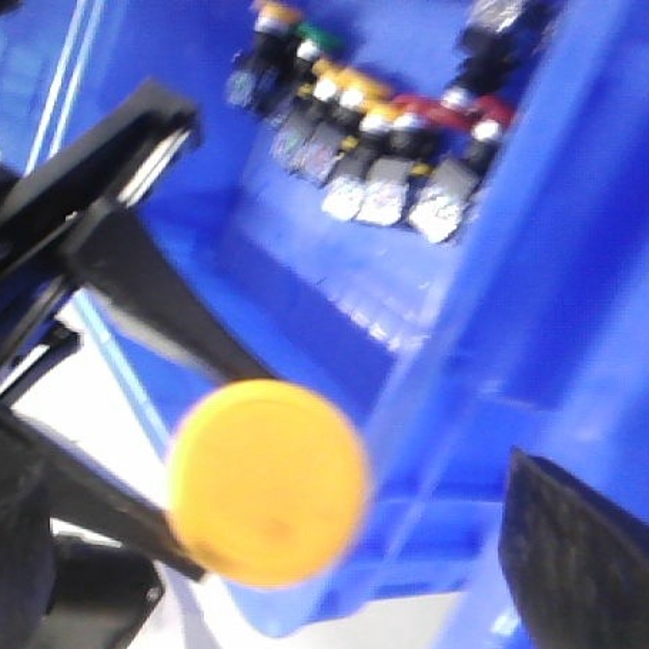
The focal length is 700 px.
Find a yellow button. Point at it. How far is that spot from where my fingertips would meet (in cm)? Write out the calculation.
Where the fingertips would meet: at (276, 517), depth ≈ 11.7 cm
Yellow button: at (268, 464), depth ≈ 11.6 cm
Ahead = object depth - fingertip depth = 11.6 - 11.7 = -0.1 cm
Right of the fingertips ≈ -0.1 cm
Down from the fingertips ≈ -0.9 cm
Straight-line distance = sqrt(ahead^2 + right^2 + down^2) = sqrt((-0.1)^2 + (-0.1)^2 + (-0.9)^2) = 0.9 cm
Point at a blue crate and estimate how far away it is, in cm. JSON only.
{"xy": [484, 360], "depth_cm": 19.9}
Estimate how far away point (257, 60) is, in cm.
48.2
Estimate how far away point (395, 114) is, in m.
0.376
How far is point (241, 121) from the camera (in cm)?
53.6
